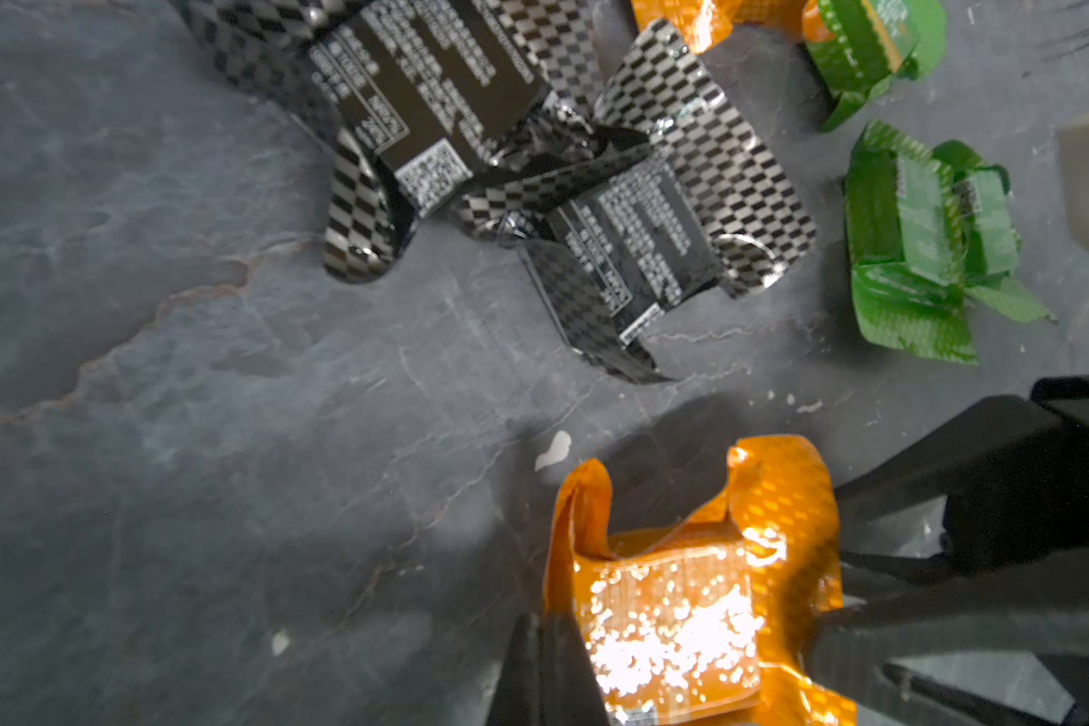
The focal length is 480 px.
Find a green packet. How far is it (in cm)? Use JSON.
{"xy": [929, 226], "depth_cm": 17.3}
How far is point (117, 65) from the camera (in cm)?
8.4
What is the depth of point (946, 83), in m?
0.232
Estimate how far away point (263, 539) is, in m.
0.087
